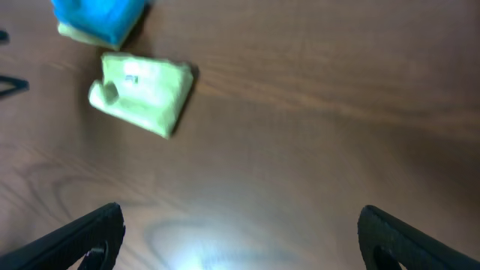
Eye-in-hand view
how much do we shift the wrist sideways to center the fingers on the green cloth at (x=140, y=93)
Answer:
15.5cm to the left
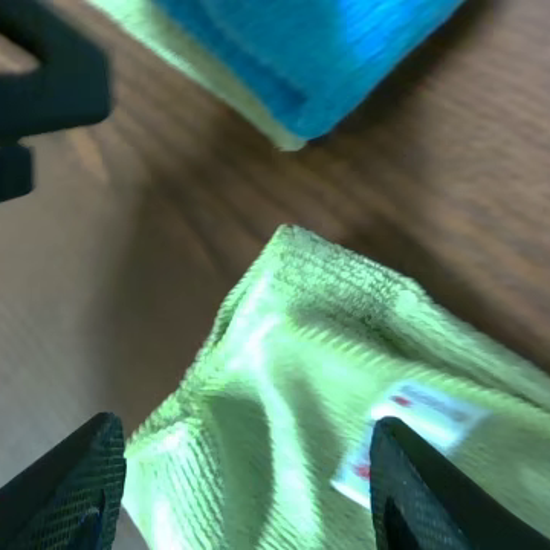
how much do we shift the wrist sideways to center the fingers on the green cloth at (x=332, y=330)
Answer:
2.4cm to the right
